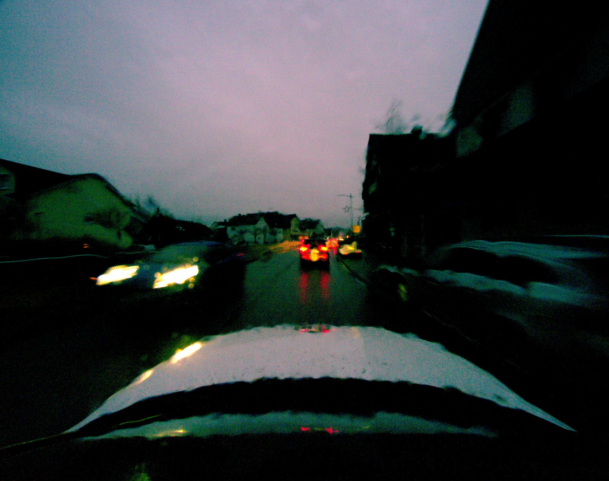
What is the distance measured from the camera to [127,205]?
28.8 m

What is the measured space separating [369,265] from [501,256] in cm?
988

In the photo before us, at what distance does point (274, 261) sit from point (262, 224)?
193 feet

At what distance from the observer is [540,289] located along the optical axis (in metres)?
2.01

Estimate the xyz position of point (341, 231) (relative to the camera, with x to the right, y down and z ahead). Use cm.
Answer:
(711, -165, 4984)

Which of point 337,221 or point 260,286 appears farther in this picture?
point 337,221

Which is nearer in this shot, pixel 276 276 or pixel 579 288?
pixel 579 288

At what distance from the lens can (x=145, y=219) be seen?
34976 millimetres

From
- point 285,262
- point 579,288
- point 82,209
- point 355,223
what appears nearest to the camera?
point 579,288

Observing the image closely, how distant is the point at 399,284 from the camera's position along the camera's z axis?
16.9 ft

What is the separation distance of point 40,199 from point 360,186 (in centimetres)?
2847

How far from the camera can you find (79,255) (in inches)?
259

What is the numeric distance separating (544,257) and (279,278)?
8033 millimetres

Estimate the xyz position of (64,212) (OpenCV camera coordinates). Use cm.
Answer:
(-2346, -256, 2188)

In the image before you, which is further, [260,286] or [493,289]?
[260,286]

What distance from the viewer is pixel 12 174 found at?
64.1 feet

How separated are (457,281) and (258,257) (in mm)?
17392

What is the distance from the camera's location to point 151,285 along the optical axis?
4.84 metres

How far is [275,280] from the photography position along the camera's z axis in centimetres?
867

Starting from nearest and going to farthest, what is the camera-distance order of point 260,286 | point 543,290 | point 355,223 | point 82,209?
point 543,290
point 260,286
point 82,209
point 355,223

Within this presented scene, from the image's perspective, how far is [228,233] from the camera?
7078cm

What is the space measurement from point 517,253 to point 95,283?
8489 millimetres

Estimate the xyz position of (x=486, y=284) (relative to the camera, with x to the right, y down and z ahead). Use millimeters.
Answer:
(1971, 502, 2535)
